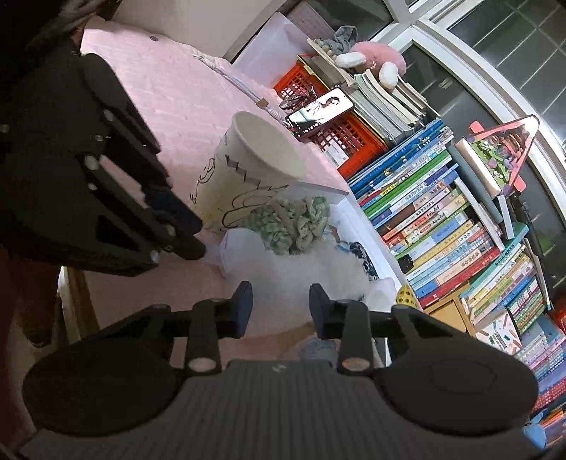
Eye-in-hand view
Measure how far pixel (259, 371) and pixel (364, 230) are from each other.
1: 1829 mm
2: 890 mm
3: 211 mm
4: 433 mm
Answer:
4
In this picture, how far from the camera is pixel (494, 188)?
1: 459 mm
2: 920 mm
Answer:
1
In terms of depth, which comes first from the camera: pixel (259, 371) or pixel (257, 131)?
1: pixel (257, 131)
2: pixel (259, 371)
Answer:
2
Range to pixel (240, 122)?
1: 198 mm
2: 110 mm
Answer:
1
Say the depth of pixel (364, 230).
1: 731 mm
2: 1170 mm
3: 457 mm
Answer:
3
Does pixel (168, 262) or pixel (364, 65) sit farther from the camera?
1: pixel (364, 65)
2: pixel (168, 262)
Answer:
1
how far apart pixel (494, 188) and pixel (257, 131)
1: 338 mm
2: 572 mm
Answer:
2
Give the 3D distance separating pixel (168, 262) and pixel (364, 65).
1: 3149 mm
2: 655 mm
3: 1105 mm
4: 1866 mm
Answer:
2
